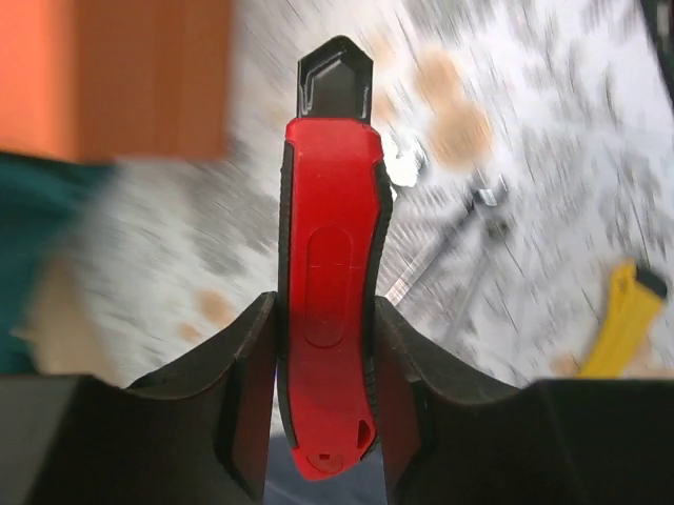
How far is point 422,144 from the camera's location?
288mm

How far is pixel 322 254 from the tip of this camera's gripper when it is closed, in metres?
0.03

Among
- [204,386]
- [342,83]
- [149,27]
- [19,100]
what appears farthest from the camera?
[149,27]

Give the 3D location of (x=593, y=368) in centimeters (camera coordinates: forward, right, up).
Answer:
(27.5, 17.8, -7.6)

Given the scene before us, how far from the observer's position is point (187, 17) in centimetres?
25.0

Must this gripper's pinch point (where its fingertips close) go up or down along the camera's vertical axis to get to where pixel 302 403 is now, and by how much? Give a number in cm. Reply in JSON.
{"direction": "down", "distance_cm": 3.0}

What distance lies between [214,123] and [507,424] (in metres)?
0.29

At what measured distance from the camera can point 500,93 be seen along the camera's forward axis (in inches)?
10.56

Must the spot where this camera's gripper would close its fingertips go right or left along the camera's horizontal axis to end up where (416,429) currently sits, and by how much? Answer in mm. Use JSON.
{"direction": "right", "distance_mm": 17}

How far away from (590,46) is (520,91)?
0.04 meters

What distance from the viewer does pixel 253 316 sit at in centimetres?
12.1

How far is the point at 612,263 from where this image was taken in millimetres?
266

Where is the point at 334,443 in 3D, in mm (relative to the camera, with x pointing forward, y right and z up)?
(141, 2, -64)

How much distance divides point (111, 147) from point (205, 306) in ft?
0.60

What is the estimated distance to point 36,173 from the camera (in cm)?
29.8

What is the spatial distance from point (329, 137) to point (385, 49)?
0.21 metres

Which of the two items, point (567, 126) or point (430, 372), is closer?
point (430, 372)

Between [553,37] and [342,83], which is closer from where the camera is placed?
[342,83]

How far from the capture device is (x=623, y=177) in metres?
0.26

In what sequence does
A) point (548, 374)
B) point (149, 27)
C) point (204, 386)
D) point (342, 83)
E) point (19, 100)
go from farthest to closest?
point (548, 374) → point (149, 27) → point (19, 100) → point (342, 83) → point (204, 386)

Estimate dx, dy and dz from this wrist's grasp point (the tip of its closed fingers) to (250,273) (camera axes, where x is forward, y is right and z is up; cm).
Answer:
(19.6, -6.4, 0.4)

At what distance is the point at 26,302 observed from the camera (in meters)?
0.31

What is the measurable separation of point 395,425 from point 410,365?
0.02m

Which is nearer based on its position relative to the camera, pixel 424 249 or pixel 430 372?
pixel 430 372

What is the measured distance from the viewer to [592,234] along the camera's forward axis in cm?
26.7

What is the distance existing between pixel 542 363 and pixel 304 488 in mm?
219

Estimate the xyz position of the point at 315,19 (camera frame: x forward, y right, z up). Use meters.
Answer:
(0.295, -0.010, 0.171)
